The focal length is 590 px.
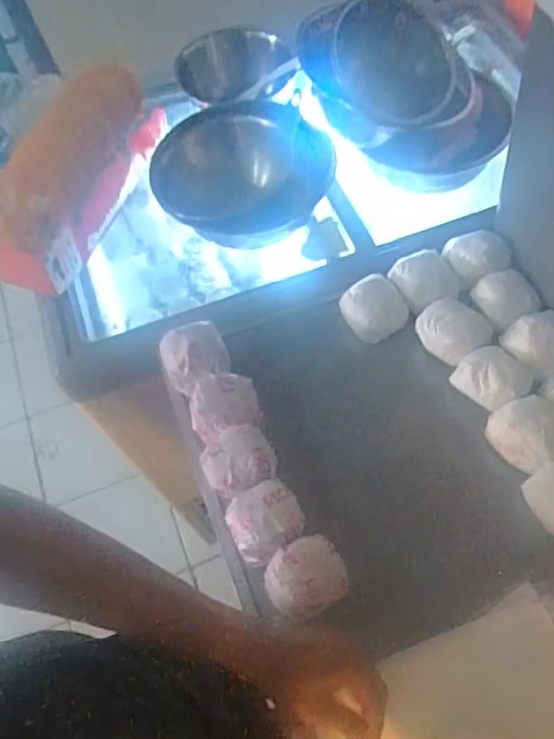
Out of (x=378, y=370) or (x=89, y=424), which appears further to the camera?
(x=89, y=424)

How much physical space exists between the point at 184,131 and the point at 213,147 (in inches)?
1.89

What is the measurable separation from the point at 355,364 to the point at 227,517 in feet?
0.888

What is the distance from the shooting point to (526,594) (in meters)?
0.546

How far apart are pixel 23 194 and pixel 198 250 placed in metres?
0.306

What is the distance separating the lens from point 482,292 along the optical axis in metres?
0.766

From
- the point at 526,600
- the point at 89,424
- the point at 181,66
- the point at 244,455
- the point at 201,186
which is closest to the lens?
the point at 526,600

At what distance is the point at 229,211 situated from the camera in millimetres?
853

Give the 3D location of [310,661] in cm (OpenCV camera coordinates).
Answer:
(3.0, 27.2, 52.1)

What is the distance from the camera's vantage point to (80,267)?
90.0 cm

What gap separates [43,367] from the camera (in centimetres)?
204.5

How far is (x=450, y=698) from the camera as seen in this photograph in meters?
0.500

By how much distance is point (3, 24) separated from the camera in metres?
2.077

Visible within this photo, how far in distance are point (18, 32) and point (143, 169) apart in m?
1.403

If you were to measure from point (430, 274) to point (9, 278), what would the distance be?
546mm

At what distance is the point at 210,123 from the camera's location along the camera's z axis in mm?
889

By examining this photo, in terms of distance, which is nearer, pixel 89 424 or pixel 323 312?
pixel 323 312

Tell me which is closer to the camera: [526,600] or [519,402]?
[526,600]

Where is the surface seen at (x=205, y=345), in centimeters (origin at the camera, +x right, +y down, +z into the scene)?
(-8.4, -2.6, 74.3)

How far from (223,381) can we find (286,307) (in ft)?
0.537

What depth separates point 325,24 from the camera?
0.924 meters

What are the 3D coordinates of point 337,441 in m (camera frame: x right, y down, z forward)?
(0.081, 0.097, 0.769)

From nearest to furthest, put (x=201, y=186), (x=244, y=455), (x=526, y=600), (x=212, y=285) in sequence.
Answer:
(x=526, y=600) < (x=244, y=455) < (x=201, y=186) < (x=212, y=285)
